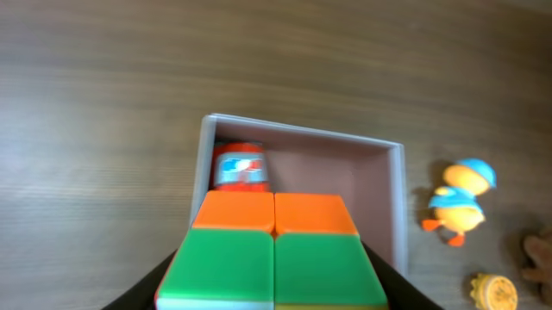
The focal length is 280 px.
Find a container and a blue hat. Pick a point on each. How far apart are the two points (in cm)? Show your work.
Container: pixel (323, 162), depth ≈ 35.2 cm
Blue hat: pixel (474, 164), depth ≈ 36.6 cm
Difference in the image plane ≈ 20.4 cm
Depth difference = 36.6 − 35.2 = 1.4 cm
Total distance = √(difference in the image plane² + depth difference²) = √(20.4² + 1.4²) = 20.4 cm
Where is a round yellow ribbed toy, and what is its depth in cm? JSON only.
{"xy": [493, 293], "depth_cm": 35.5}
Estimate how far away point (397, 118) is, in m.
0.400
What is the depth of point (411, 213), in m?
0.374
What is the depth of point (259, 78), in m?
0.355
